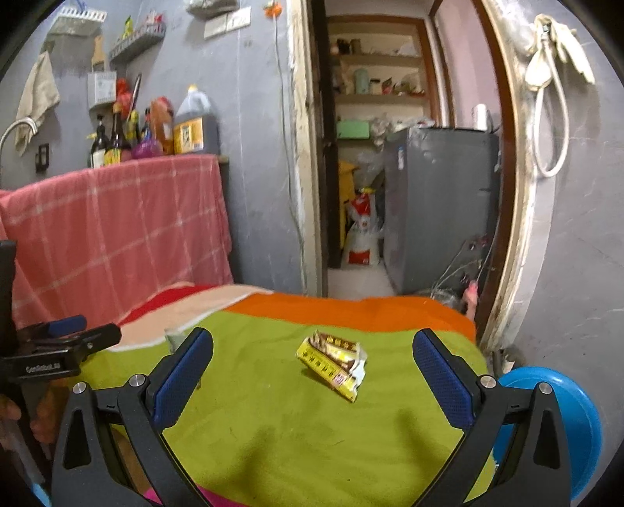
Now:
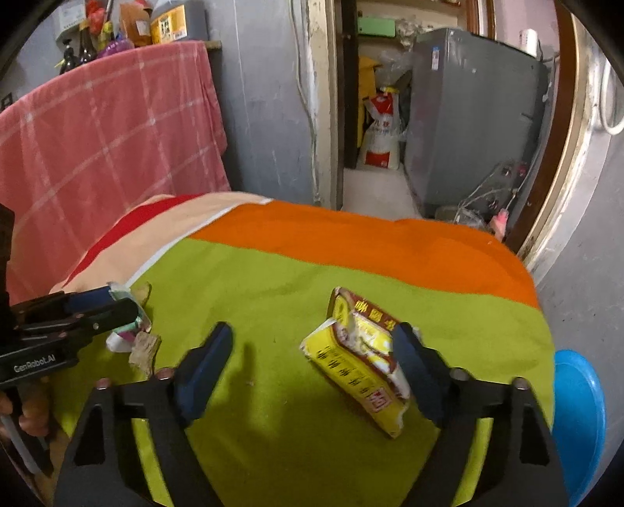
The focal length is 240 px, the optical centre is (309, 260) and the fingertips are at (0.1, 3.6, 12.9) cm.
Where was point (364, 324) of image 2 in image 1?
[331, 348]
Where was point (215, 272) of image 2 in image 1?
[241, 331]
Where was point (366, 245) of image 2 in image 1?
[336, 313]
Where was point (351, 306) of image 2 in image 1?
[323, 338]
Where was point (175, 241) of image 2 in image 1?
[210, 312]
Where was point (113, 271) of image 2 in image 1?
[160, 325]
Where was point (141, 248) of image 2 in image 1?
[181, 314]
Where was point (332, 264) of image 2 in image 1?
[314, 323]
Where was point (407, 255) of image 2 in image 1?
[363, 316]
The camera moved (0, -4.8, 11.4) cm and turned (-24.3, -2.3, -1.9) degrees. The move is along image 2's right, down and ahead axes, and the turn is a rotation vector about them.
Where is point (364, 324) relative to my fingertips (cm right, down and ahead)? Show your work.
Match in image 1: (331, 348)
Lens distortion: small
Corrected for the turn = (331, 348) rotated by (24.3, 2.3, 1.9) degrees = (338, 243)
Shift in y = 243 − 324 = -81 px
Pixels from centre = 243 − 260 = -17 px
Depth = (focal length × move down − pixels from centre × move ahead) / shift = (240 × (-4.8) − (-17) × 11.4) / (-81) = (-1152 − (-193.8)) / (-81) = -958.2 / (-81) = 11.8 cm
Right of the camera ≈ 2.8 cm
Down from the camera ≈ 3.3 cm
Offset = (right, down, depth) − fingertips = (2.8, 3.3, 11.8) − (0.1, 3.6, 12.9) = (2.7, -0.3, -1.1) cm
Would the fingertips close on that exact spot? maybe
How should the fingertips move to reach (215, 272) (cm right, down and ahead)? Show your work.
Match in image 1: (241, 331)
Lens distortion: too large to triangulate
Depth by eye ≈ 17.5 cm
Right of the camera ≈ -7.2 cm
Down from the camera ≈ 1.0 cm
Offset = (right, down, depth) − fingertips = (-7.2, 1.0, 17.5) − (0.1, 3.6, 12.9) = (-7.3, -2.6, 4.6) cm
Would the fingertips close on that exact spot? no
